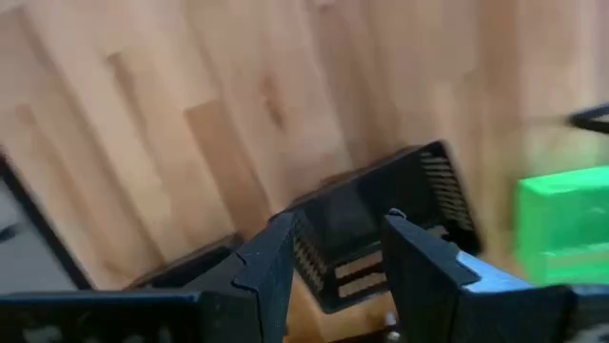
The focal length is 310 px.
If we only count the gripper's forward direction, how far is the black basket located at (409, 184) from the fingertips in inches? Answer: 7.2 in
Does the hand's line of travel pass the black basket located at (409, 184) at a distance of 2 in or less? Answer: No
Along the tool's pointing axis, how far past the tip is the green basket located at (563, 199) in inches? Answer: 7.0 in
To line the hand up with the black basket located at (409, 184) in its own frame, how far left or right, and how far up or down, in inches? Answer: 3.4 in to the right and 2.4 in down
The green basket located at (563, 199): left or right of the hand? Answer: Right
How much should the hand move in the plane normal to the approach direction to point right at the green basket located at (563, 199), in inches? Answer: 9.4 in to the right and 3.0 in down
